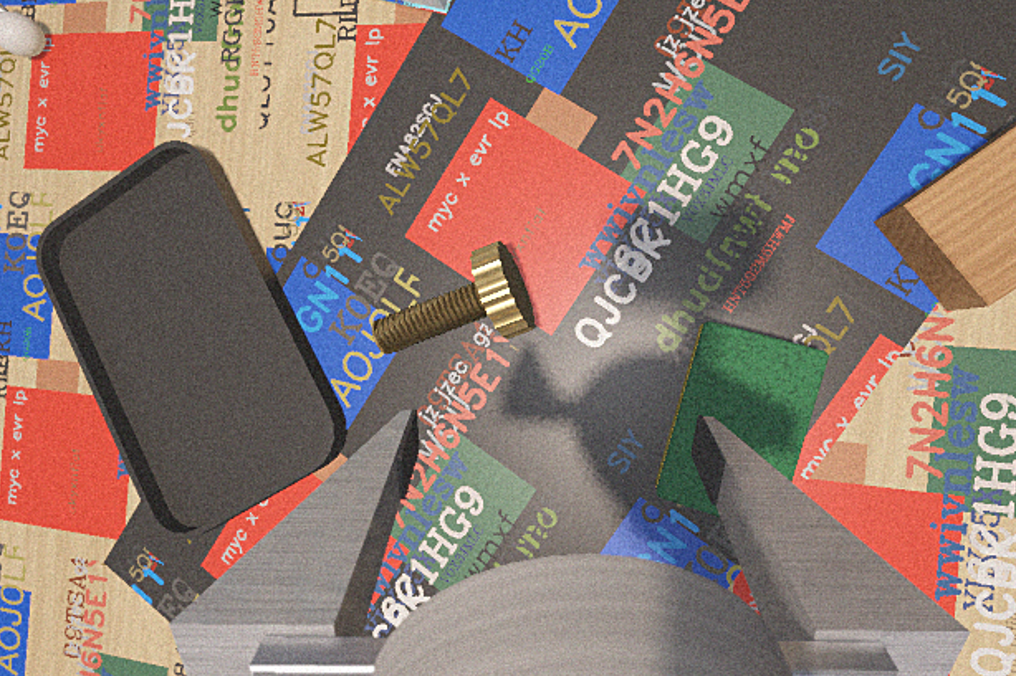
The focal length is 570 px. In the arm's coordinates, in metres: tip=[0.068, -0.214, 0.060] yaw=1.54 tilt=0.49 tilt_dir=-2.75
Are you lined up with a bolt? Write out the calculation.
Bolt: at (465, 304)
Where the gripper would land: (601, 390)
Error right in the image ≈ -0.065 m
Error up in the image ≈ 0.042 m
Image right, in the arm's axes = (cos(yaw), sin(yaw)) = (cos(1.54), sin(1.54)) = (0.031, 1.000)
Image up, in the arm's axes = (-sin(yaw), cos(yaw)) = (-1.000, 0.031)
Move = error right * image right + error up * image up = -0.065 * (0.031, 1.000) + 0.042 * (-1.000, 0.031) = (-0.044, -0.064) m
New position = tip + move = (0.068, -0.214) + (-0.044, -0.064) = (0.024, -0.278) m
Length of the move = sqrt((-0.044)^2 + (-0.064)^2) = 0.078 m
Lined up (within 0.02 m)? 0.078 >= 0.02, so no
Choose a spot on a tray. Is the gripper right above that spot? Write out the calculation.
Tray: at (189, 342)
Where the gripper would land: (601, 390)
Error right in the image ≈ -0.250 m
Error up in the image ≈ 0.019 m
Image right, in the arm's axes = (cos(yaw), sin(yaw)) = (cos(1.54), sin(1.54)) = (0.031, 1.000)
Image up, in the arm's axes = (-sin(yaw), cos(yaw)) = (-1.000, 0.031)
Move = error right * image right + error up * image up = -0.250 * (0.031, 1.000) + 0.019 * (-1.000, 0.031) = (-0.027, -0.249) m
New position = tip + move = (0.068, -0.214) + (-0.027, -0.249) = (0.041, -0.463) m
Length of the move = sqrt((-0.027)^2 + (-0.249)^2) = 0.250 m
Lined up (within 0.02 m)? 0.250 >= 0.02, so no
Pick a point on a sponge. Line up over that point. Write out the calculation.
Sponge: at (745, 400)
Where the gripper would land: (601, 390)
Error right in the image ≈ 0.069 m
Error up in the image ≈ 0.000 m
Image right, in the arm's axes = (cos(yaw), sin(yaw)) = (cos(1.54), sin(1.54)) = (0.031, 1.000)
Image up, in the arm's axes = (-sin(yaw), cos(yaw)) = (-1.000, 0.031)
Move = error right * image right + error up * image up = 0.069 * (0.031, 1.000) + 0.000 * (-1.000, 0.031) = (0.002, 0.069) m
New position = tip + move = (0.068, -0.214) + (0.002, 0.069) = (0.070, -0.145) m
Length of the move = sqrt(0.002^2 + 0.069^2) = 0.069 m
Lined up before the move (within 0.02 m)? 0.069 >= 0.02, so no
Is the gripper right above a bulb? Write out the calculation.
Bulb: at (15, 30)
Where the gripper would land: (601, 390)
Error right in the image ≈ -0.366 m
Error up in the image ≈ 0.211 m
Image right, in the arm's axes = (cos(yaw), sin(yaw)) = (cos(1.54), sin(1.54)) = (0.031, 1.000)
Image up, in the arm's axes = (-sin(yaw), cos(yaw)) = (-1.000, 0.031)
Move = error right * image right + error up * image up = -0.366 * (0.031, 1.000) + 0.211 * (-1.000, 0.031) = (-0.222, -0.359) m
New position = tip + move = (0.068, -0.214) + (-0.222, -0.359) = (-0.154, -0.573) m
Length of the move = sqrt((-0.222)^2 + (-0.359)^2) = 0.422 m
Lined up (within 0.02 m)? 0.422 >= 0.02, so no
